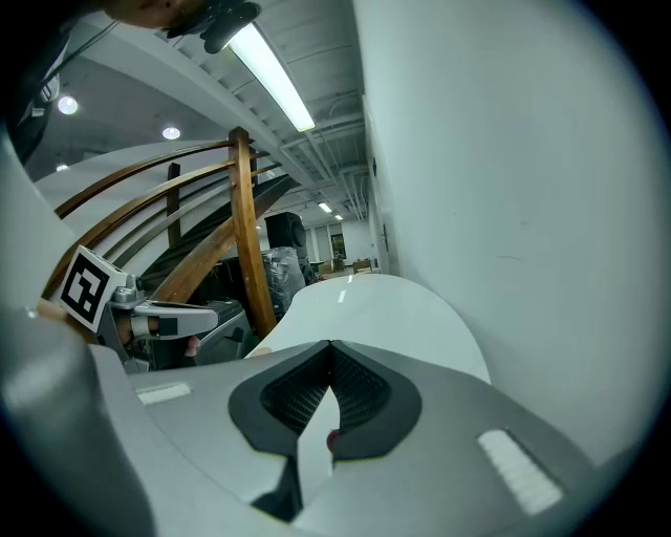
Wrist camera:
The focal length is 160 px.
Question: How far is the surface at 309,220 beyond the surface at 296,287 as seen from the camera?
Answer: 6.5 feet

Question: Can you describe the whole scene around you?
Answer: You are facing a white table beside a plain white wall, with your grey and black gripper in the foreground. To the left are curved wooden railings with a thick post and another gripper-like device bearing a black-and-white square marker. Beyond them, a room with a bright ceiling light, exposed ceiling pipes and some clutter stretches into the background.

Question: distance camera the surface at 355,217
Answer: 13.7 feet

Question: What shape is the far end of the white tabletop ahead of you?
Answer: It is rounded, curving around like the end of an oval.

Question: I'd like to know which is nearer the camera: the wooden post at 249,226 or the surface at 258,205.
Answer: the wooden post at 249,226

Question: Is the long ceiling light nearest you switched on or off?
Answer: Switched on.

